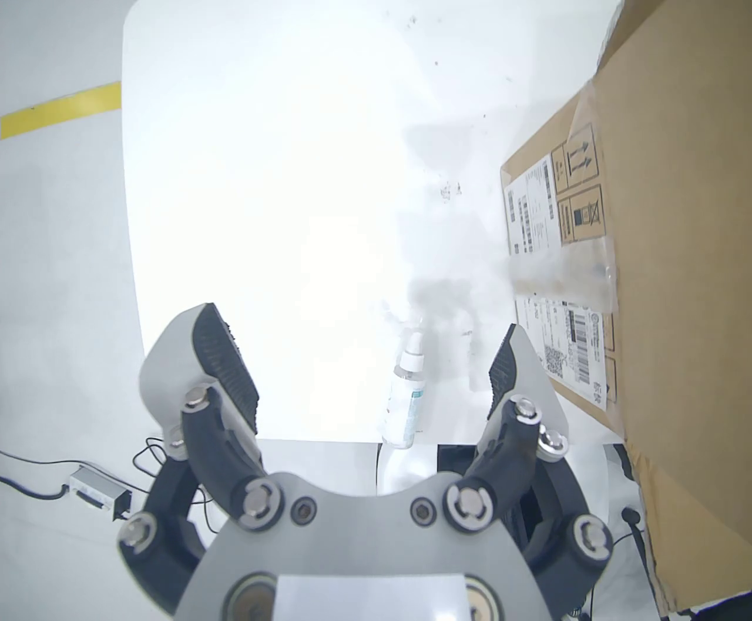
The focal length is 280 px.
What's the minimum gripper opening that fits around the small spray bottle at x=405, y=405 (m)?
0.038 metres.

What is the maximum extent of the small spray bottle at x=405, y=405 (m)?
0.141 metres.

